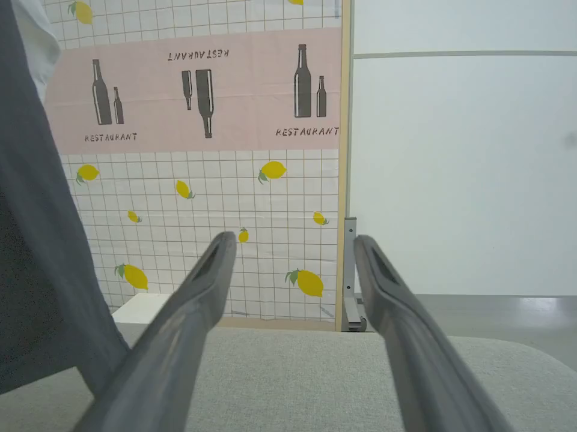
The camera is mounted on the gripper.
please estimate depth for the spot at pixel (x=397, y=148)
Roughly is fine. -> 94 centimetres
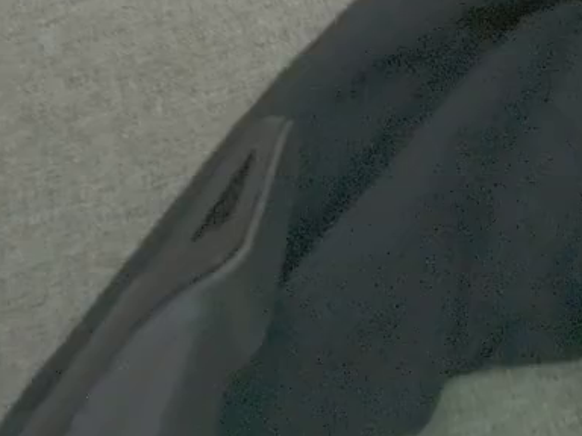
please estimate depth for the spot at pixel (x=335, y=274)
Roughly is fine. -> 13 centimetres
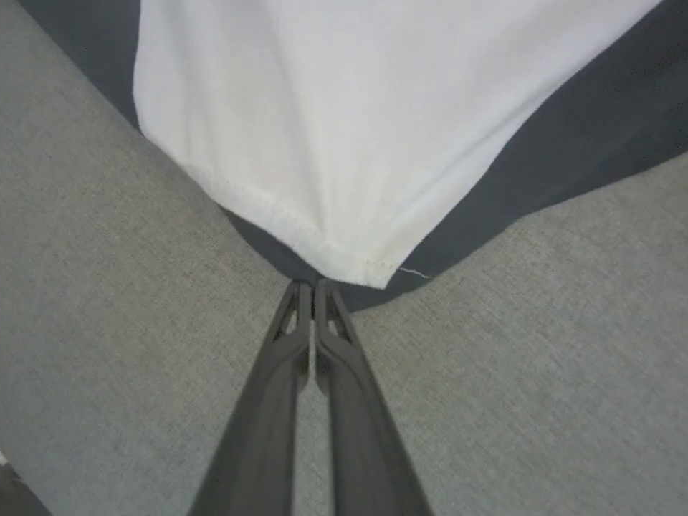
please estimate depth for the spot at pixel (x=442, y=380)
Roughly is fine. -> 14 centimetres
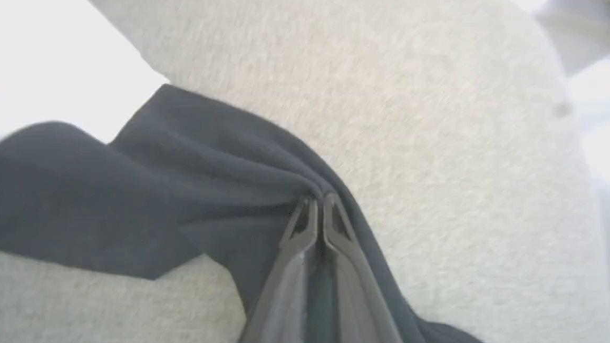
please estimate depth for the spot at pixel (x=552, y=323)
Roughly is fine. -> 15 centimetres
